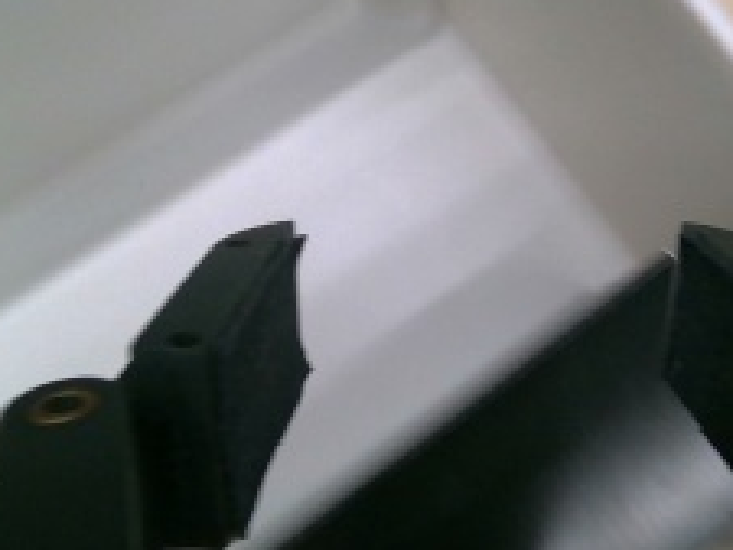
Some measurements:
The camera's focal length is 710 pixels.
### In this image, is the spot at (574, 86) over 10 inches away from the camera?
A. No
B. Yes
A

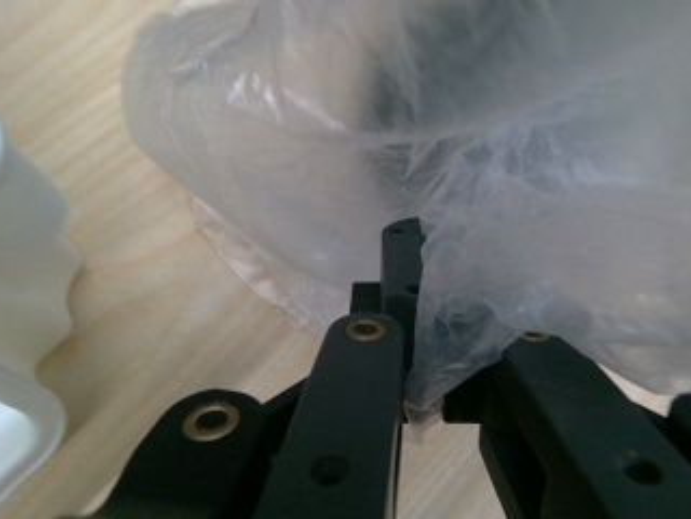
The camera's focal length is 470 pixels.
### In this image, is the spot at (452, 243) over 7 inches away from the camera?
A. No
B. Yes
A

